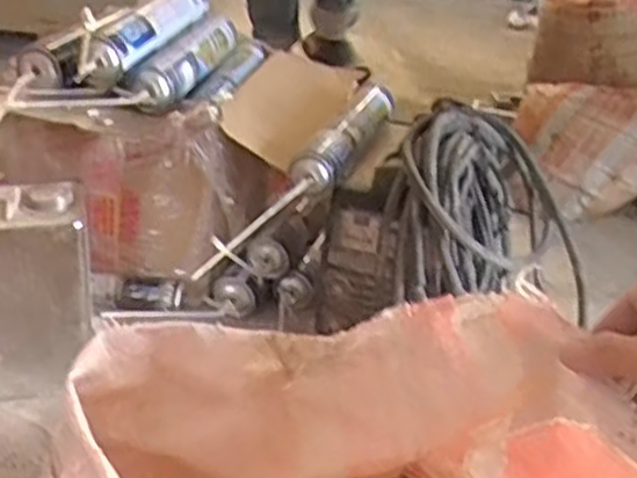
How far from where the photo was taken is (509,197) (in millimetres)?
1222

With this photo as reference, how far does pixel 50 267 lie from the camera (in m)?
0.929

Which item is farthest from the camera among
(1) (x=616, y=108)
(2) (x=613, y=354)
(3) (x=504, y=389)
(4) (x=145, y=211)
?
(1) (x=616, y=108)

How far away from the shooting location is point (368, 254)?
1.045 metres

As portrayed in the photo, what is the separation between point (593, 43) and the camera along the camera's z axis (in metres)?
1.529

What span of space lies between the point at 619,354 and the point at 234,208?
81.3cm

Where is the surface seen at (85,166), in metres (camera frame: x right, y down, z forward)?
(-0.324, -0.101, 1.137)

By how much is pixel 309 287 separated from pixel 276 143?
0.219 meters

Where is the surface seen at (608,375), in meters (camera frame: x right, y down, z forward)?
(0.141, 0.066, 0.404)

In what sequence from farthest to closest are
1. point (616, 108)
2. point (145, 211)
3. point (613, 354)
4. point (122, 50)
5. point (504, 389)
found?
1. point (616, 108)
2. point (145, 211)
3. point (122, 50)
4. point (504, 389)
5. point (613, 354)

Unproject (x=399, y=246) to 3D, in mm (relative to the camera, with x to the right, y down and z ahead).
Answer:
(98, 9, 1002)

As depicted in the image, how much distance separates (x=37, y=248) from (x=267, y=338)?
45.9 cm

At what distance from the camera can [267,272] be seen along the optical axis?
3.917ft

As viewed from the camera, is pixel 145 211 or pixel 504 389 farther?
pixel 145 211

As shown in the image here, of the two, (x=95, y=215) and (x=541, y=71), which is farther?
(x=541, y=71)

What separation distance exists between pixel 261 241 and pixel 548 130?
26.57 inches

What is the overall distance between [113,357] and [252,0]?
68.27 inches

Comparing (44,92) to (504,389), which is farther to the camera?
(44,92)

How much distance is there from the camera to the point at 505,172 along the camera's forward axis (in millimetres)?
1208

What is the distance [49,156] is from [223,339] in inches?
27.97

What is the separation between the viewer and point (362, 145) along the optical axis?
1150 mm

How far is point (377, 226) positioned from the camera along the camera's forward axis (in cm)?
105.8

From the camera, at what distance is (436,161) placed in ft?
3.350
